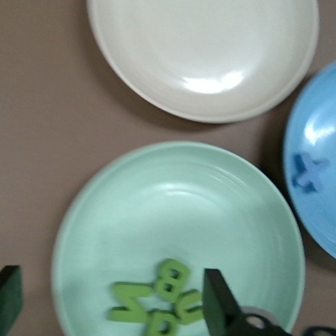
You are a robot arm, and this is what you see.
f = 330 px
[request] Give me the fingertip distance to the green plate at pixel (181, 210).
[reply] Straight-line range from the fingertips to the green plate at pixel (181, 210): 12.5 cm.
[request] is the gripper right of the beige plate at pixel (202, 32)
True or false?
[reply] False
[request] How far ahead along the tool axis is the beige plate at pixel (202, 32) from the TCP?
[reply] The fingertips would draw level with the beige plate at pixel (202, 32) after a forward move of 14.3 cm.
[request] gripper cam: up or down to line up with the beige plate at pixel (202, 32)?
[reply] Judging by the wrist camera, the tool tip reaches alignment with the beige plate at pixel (202, 32) by moving up.
